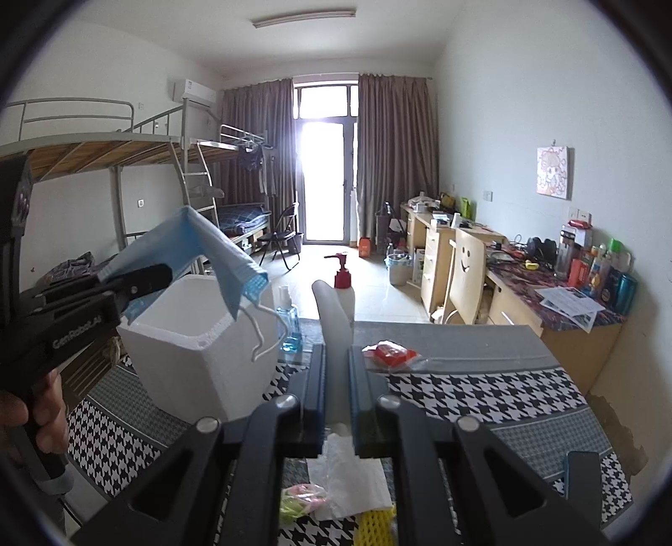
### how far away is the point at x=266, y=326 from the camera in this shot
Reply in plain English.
It's 1.1 feet away.

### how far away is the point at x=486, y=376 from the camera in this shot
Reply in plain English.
It's 1.3 feet away.

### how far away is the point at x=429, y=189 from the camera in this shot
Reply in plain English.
It's 11.2 feet away.

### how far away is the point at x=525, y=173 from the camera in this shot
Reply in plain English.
It's 4.1 feet away.

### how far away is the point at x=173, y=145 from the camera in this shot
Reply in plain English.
It's 4.8 feet away.

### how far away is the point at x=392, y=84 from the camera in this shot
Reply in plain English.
It's 9.4 feet away.

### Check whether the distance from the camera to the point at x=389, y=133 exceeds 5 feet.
yes

